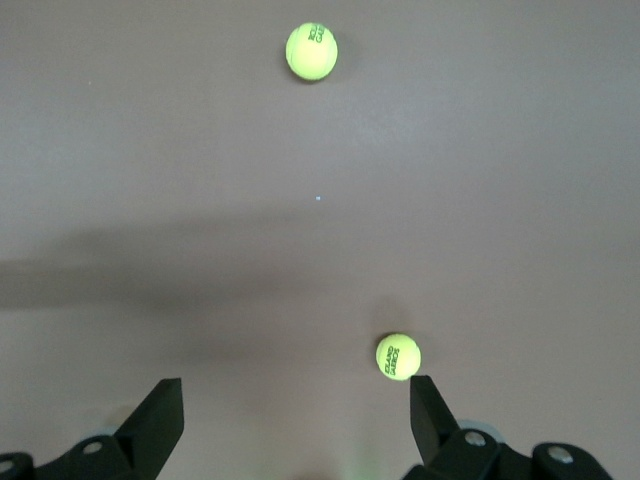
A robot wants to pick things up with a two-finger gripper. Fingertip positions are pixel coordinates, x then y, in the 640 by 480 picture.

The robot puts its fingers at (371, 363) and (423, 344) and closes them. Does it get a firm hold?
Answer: Yes

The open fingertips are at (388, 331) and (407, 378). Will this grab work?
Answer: Yes

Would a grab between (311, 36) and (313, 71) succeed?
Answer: No

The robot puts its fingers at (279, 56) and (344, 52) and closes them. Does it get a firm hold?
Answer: Yes

